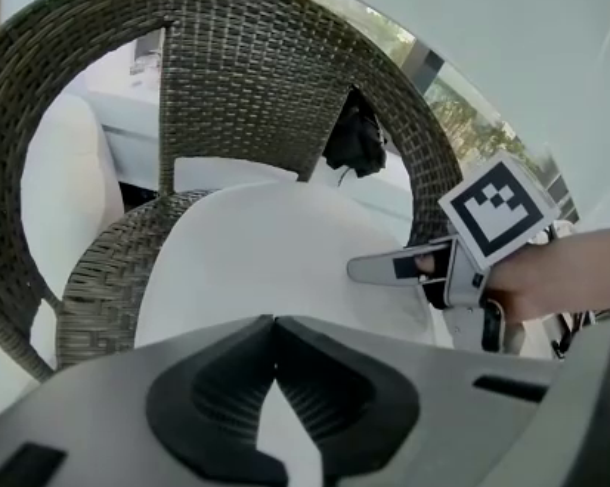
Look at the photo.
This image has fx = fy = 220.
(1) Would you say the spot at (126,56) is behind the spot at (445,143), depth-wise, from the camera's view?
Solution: Yep
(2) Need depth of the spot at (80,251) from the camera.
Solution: Its depth is about 248mm.
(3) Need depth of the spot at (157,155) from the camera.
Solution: 490mm or so.
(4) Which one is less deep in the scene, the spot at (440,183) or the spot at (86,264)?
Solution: The spot at (86,264) sits closer.
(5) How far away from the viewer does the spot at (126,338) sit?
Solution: Looks like 165mm.
